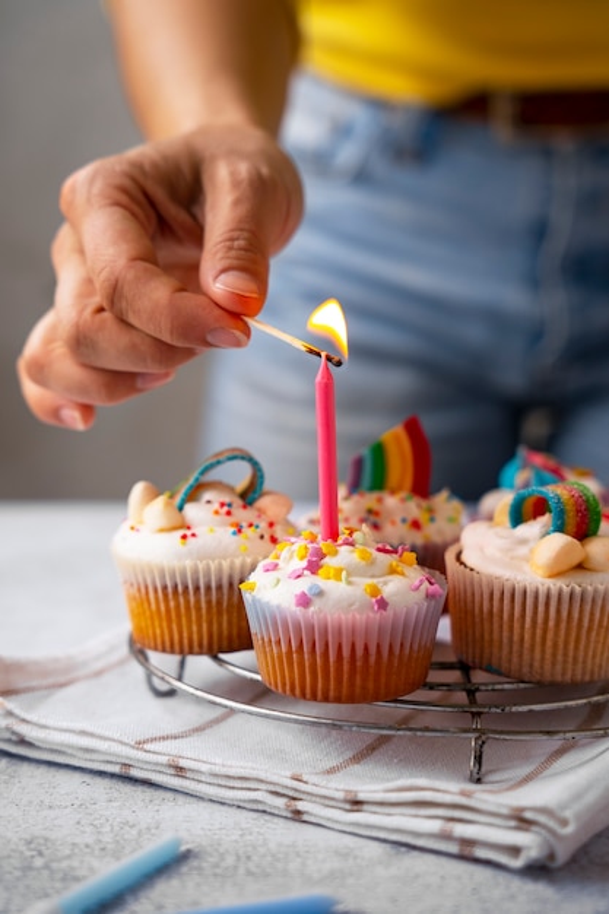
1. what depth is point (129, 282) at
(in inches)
25.3
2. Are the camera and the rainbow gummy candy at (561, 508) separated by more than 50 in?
Nope.
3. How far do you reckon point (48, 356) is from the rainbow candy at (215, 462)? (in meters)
0.091
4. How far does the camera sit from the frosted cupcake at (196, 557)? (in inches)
25.5
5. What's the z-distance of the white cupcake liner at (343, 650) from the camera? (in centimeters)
59.4
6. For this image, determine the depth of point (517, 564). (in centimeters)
62.8
